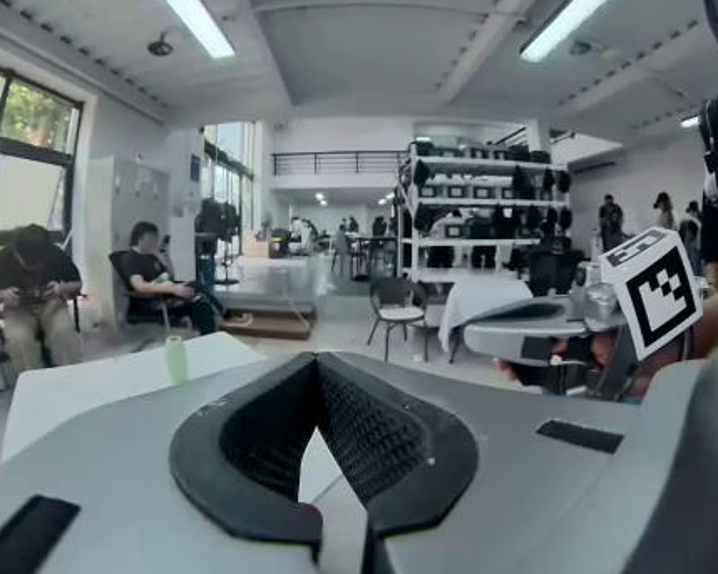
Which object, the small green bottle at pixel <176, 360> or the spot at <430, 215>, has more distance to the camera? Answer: the spot at <430, 215>
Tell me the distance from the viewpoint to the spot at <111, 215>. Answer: 1.54 metres
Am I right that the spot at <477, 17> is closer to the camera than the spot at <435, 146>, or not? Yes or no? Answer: yes
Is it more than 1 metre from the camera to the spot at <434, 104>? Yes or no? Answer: yes
